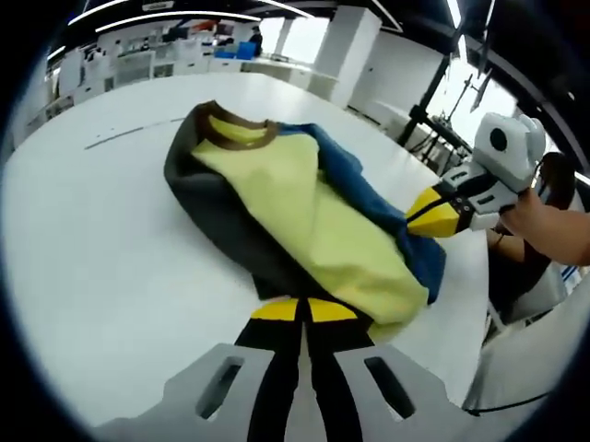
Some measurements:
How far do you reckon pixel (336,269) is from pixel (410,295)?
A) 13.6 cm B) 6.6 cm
B

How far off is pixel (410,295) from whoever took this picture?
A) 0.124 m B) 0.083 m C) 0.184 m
A

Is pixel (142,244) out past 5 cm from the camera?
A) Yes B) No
A

